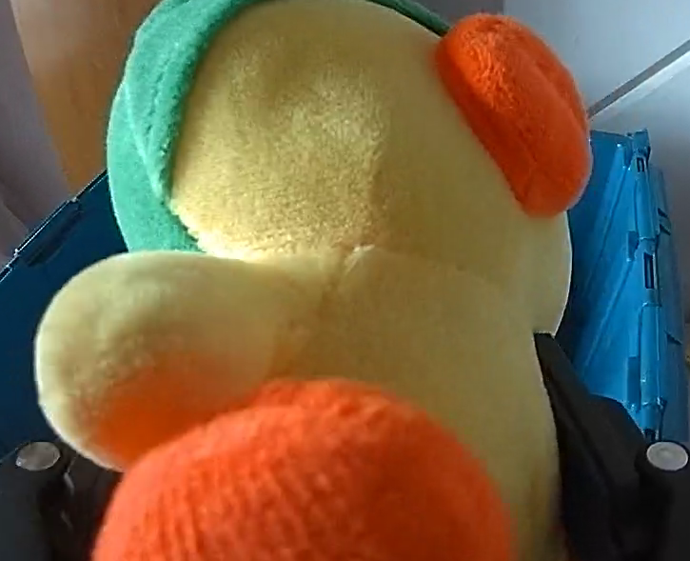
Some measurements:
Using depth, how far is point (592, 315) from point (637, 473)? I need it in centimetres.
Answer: around 35.7 cm
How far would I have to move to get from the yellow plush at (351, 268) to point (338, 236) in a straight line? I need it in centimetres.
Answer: around 0.6 cm
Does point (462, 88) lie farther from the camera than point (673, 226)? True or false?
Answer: false
